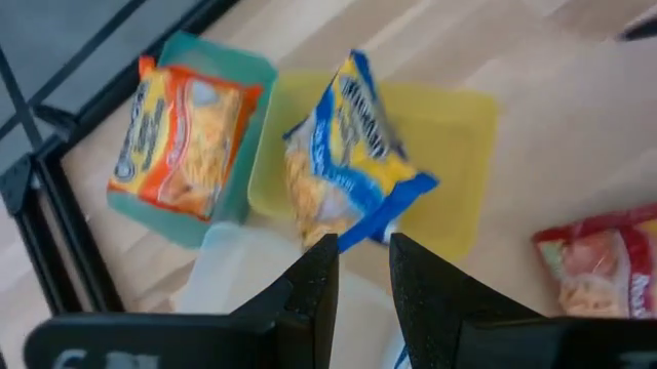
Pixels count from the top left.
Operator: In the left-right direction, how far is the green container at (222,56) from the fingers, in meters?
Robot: left by 0.114 m
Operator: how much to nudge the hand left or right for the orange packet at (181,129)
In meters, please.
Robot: left by 0.145 m
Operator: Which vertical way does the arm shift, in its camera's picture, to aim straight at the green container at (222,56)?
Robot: up
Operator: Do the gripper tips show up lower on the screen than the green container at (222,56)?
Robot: yes
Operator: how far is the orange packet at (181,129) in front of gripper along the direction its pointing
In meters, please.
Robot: approximately 0.199 m
